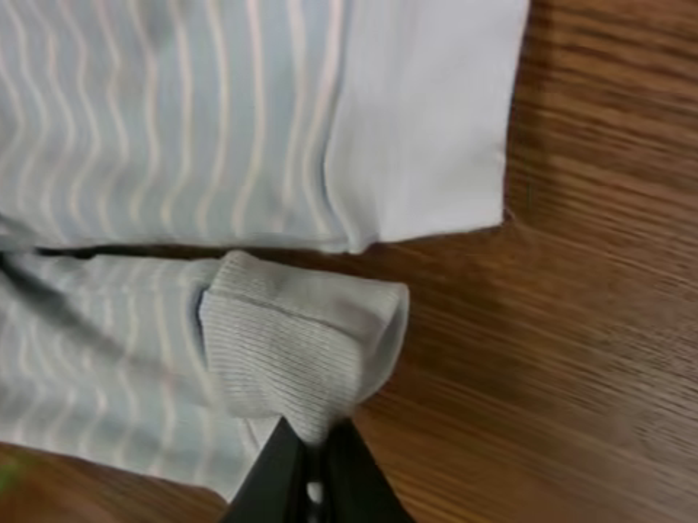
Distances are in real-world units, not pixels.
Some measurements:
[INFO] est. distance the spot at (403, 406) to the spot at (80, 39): 12.9 centimetres
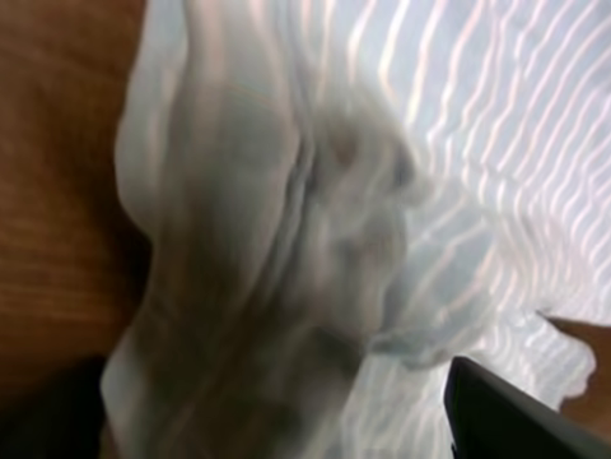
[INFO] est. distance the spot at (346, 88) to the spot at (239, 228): 4.3 centimetres
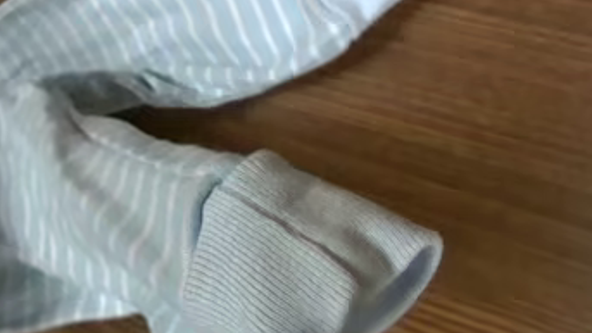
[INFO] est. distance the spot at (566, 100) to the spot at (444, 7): 5.2 centimetres
